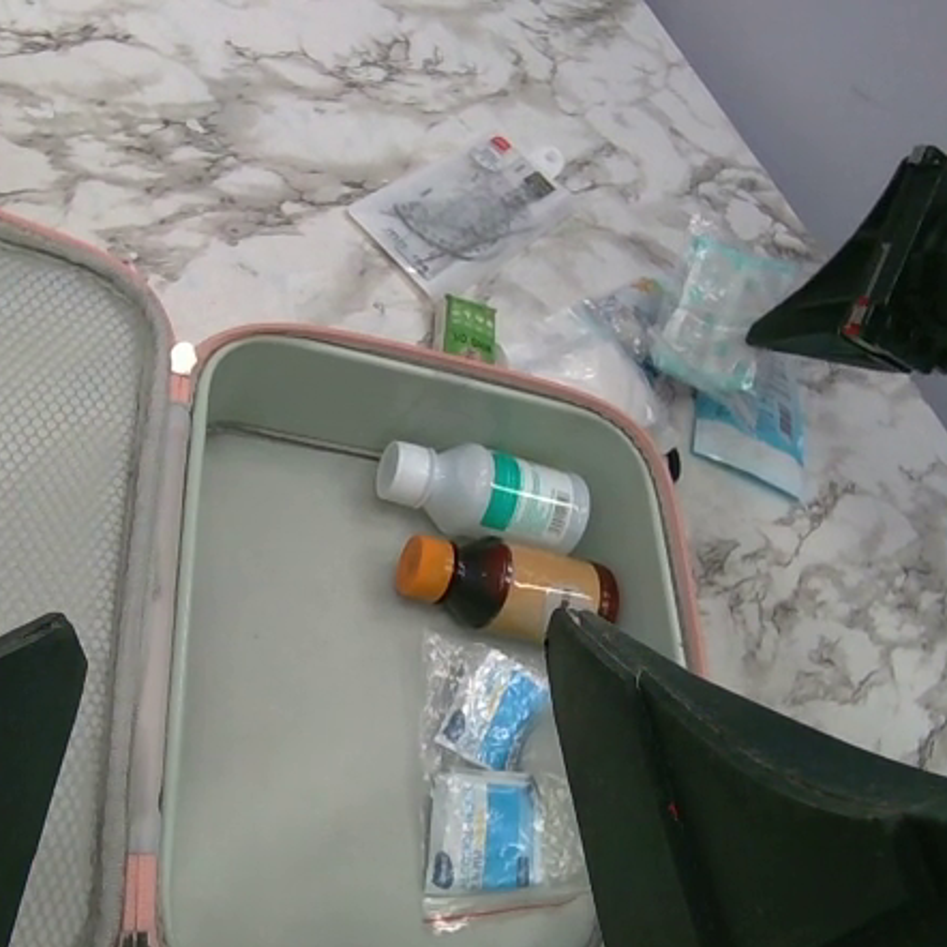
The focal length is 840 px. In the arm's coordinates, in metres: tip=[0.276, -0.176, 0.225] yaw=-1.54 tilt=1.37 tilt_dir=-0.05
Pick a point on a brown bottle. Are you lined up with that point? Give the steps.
Brown bottle: at (500, 588)
Spot straight below the gripper: (169, 770)
Gap right in the image ≈ 0.145 m
Gap up in the image ≈ 0.096 m
Image right, in the arm's axes = (cos(yaw), sin(yaw)) = (cos(-1.54), sin(-1.54)) = (0.031, -1.000)
Image up, in the arm's axes = (-sin(yaw), cos(yaw)) = (1.000, 0.031)
Move = gap right · image right + gap up · image up = 0.145 · (0.031, -1.000) + 0.096 · (1.000, 0.031) = (0.100, -0.142) m
Target = tip + move = (0.276, -0.176) + (0.100, -0.142) = (0.376, -0.318) m
Length of the move = √(0.100² + (-0.142)²) = 0.174 m
Lined up (within 0.02 m)? 0.174 ≥ 0.02, so no
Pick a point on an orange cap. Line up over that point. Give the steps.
Orange cap: at (427, 558)
Spot straight below the gripper: (169, 770)
Gap right in the image ≈ 0.111 m
Gap up in the image ≈ 0.107 m
Image right, in the arm's axes = (cos(yaw), sin(yaw)) = (cos(-1.54), sin(-1.54)) = (0.031, -1.000)
Image up, in the arm's axes = (-sin(yaw), cos(yaw)) = (1.000, 0.031)
Move = gap right · image right + gap up · image up = 0.111 · (0.031, -1.000) + 0.107 · (1.000, 0.031) = (0.110, -0.108) m
Target = tip + move = (0.276, -0.176) + (0.110, -0.108) = (0.386, -0.284) m
Length of the move = √(0.110² + (-0.108)²) = 0.154 m
Lined up already (within 0.02 m)? 0.154 ≥ 0.02, so no
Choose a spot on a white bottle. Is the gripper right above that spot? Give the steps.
White bottle: at (476, 491)
Spot straight below the gripper: (169, 770)
Gap right in the image ≈ 0.134 m
Gap up in the image ≈ 0.142 m
Image right, in the arm's axes = (cos(yaw), sin(yaw)) = (cos(-1.54), sin(-1.54)) = (0.031, -1.000)
Image up, in the arm's axes = (-sin(yaw), cos(yaw)) = (1.000, 0.031)
Move = gap right · image right + gap up · image up = 0.134 · (0.031, -1.000) + 0.142 · (1.000, 0.031) = (0.146, -0.130) m
Target = tip + move = (0.276, -0.176) + (0.146, -0.130) = (0.422, -0.306) m
Length of the move = √(0.146² + (-0.130)²) = 0.195 m
Lined up (within 0.02 m)? 0.195 ≥ 0.02, so no
